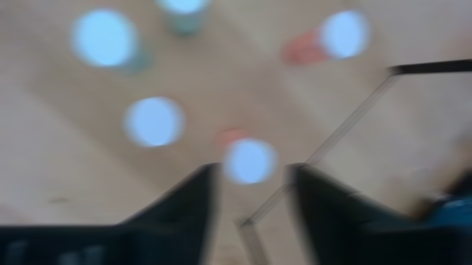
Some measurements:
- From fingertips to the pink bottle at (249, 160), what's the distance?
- The distance separating the pink bottle at (249, 160) from the fingertips is 3.4 cm.
